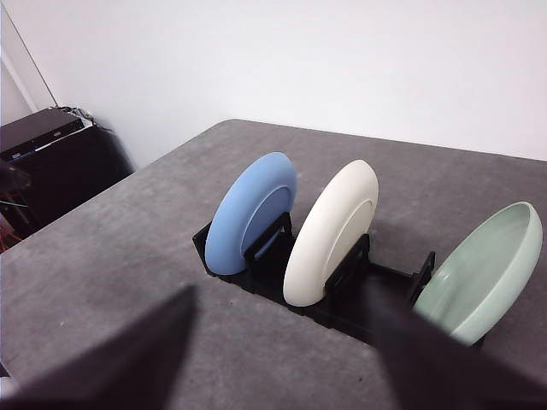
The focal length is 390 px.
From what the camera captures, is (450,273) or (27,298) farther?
(27,298)

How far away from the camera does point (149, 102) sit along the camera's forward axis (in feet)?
4.663

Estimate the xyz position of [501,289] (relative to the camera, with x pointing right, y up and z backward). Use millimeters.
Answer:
(175, -68, -308)

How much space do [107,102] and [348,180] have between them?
1513mm

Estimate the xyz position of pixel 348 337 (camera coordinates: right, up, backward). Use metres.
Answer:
(0.084, -0.168, -0.486)

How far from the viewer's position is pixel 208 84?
1156 millimetres

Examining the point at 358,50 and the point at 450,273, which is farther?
the point at 358,50

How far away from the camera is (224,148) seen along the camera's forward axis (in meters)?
1.015

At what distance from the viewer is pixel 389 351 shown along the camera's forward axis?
0.102m

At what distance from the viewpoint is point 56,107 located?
6.143 ft

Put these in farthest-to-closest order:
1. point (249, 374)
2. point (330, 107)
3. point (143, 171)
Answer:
point (143, 171), point (330, 107), point (249, 374)

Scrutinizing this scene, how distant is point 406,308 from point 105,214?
2.847 ft

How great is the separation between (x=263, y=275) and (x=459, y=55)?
507 mm

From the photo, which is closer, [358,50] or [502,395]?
[502,395]

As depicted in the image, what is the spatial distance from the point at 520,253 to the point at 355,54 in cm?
59.9

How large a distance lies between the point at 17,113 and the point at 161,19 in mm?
1482

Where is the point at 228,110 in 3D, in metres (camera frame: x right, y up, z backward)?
(-0.158, 0.282, -1.167)

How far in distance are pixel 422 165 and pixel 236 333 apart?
1.577ft

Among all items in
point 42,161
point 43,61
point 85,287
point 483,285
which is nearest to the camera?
point 483,285

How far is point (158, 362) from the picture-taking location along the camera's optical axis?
94 millimetres

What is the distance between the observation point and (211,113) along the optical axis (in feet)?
4.032

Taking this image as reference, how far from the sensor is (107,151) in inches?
70.49

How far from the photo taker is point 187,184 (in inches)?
35.36
